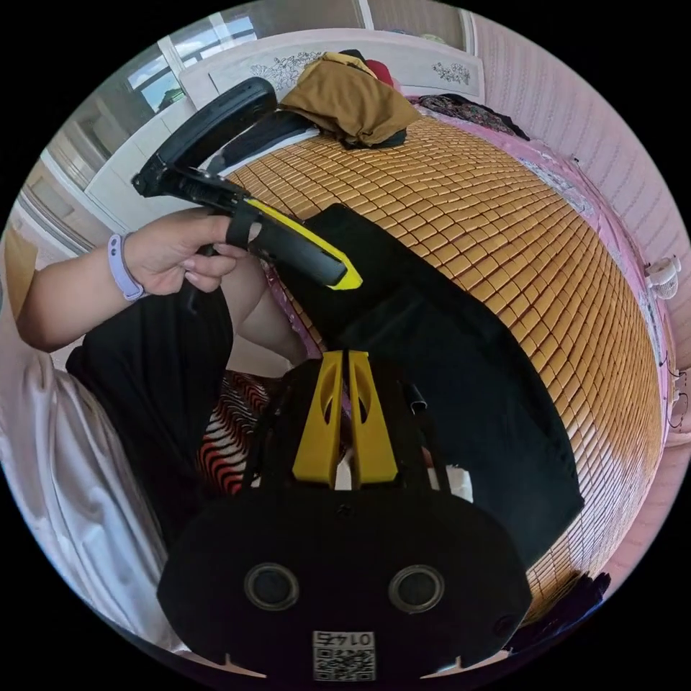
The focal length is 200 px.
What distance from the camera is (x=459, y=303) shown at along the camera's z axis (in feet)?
0.712

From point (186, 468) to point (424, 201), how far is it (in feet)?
1.818

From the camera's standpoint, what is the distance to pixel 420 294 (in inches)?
9.08

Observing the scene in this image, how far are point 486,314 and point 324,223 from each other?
27.1cm

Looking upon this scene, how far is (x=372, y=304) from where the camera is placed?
239mm

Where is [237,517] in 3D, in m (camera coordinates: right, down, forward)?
(-0.029, 0.045, 0.040)

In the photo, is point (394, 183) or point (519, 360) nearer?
point (519, 360)

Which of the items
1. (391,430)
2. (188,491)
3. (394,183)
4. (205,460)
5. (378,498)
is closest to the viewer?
(378,498)

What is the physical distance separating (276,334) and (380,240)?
14.21 inches

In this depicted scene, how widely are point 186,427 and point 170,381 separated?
62 mm

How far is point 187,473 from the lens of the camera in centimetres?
19.3

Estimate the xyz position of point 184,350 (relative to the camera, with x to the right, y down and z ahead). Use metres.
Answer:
(-0.187, -0.003, 0.197)

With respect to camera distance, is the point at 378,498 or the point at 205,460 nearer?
the point at 378,498

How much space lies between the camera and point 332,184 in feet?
1.064

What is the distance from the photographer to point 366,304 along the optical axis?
0.788 ft

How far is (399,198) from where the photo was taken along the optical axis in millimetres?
297

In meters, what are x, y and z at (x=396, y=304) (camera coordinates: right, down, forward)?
(0.064, -0.057, 0.232)

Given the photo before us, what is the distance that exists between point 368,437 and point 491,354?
212mm

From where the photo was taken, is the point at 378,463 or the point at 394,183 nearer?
the point at 378,463

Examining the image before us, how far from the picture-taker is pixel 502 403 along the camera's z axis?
0.615 feet

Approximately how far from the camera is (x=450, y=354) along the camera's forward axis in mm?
209

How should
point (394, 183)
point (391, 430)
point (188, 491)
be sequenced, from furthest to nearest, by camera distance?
point (394, 183) → point (188, 491) → point (391, 430)

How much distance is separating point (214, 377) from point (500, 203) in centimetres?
61.7
